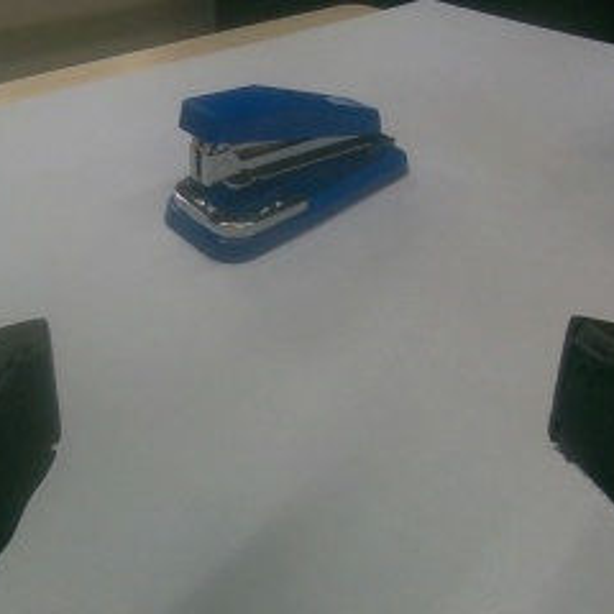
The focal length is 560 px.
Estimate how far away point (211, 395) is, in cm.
19.2
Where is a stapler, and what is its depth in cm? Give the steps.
Position in the image: (292, 154)
Endpoints: (278, 244), (298, 92)
Apparent size = √((298 - 278)² + (244 - 92)²) = 153 px
Physical size ≈ 6.8 cm
Depth = focal length · physical size / apparent size = 560 · 6.8 / 153 = 24.9 cm
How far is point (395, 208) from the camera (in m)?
0.280
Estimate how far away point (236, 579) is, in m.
0.145
